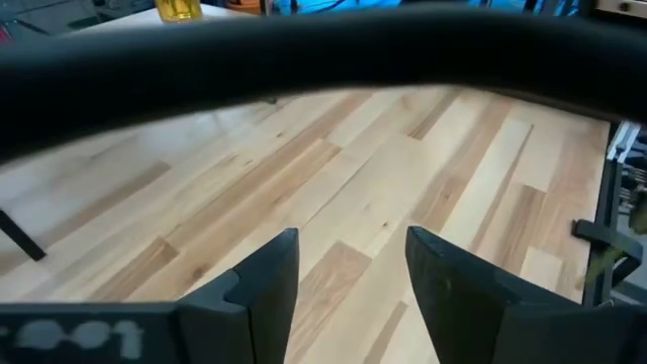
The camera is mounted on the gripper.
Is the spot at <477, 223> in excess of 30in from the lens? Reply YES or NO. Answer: NO
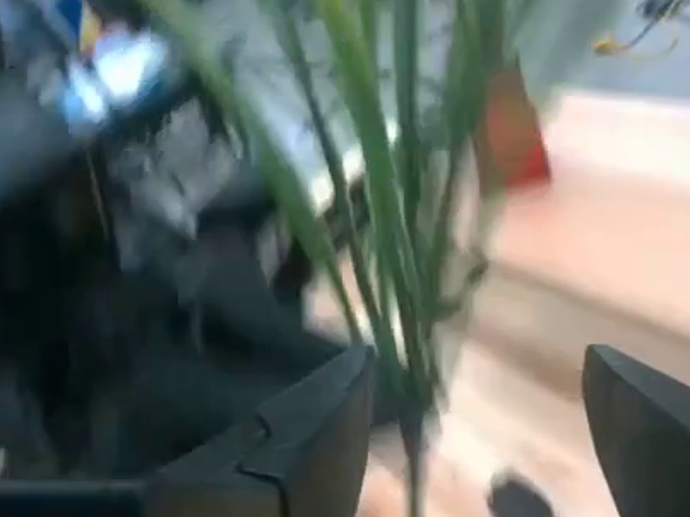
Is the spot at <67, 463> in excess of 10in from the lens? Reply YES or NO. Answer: NO
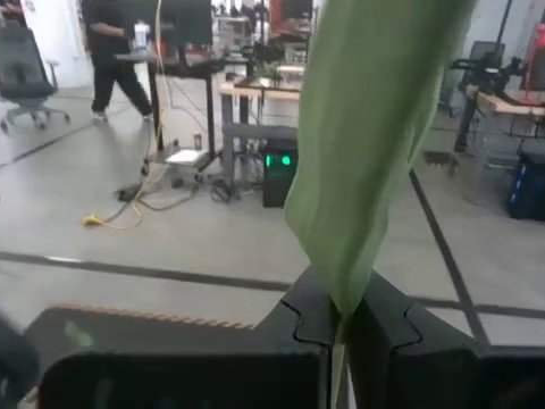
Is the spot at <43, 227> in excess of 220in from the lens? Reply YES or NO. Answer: NO
